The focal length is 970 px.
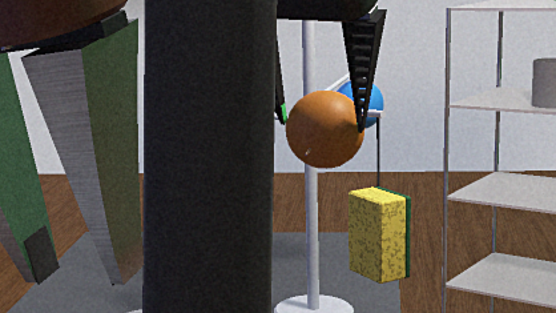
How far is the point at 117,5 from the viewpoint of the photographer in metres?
0.336

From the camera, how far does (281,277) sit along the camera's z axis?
4.604 ft

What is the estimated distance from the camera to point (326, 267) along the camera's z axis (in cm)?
144.5

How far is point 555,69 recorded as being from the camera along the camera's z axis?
2.078 metres

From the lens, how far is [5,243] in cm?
38.4
